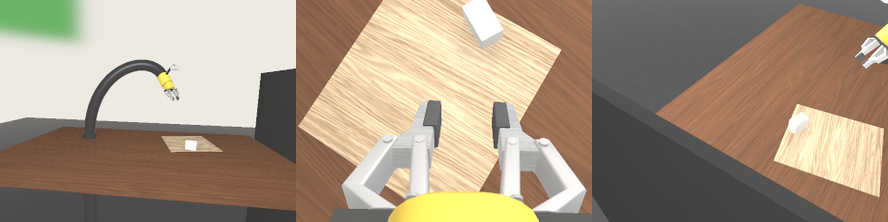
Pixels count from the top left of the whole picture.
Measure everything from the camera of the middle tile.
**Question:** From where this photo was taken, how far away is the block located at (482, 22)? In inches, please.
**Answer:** 15.8 inches.

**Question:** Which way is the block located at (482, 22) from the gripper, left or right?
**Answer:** Right.

